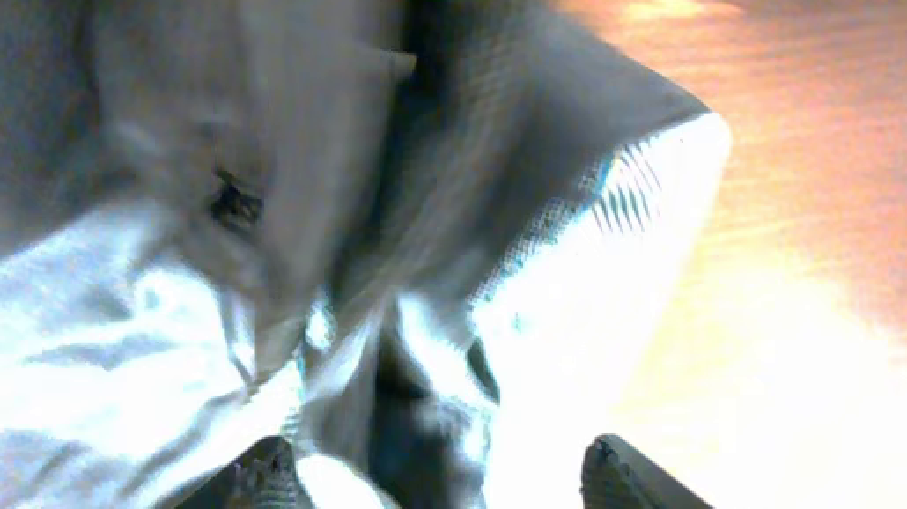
- end effector tip to the shorts at (140,298) distance: 12.7 centimetres.
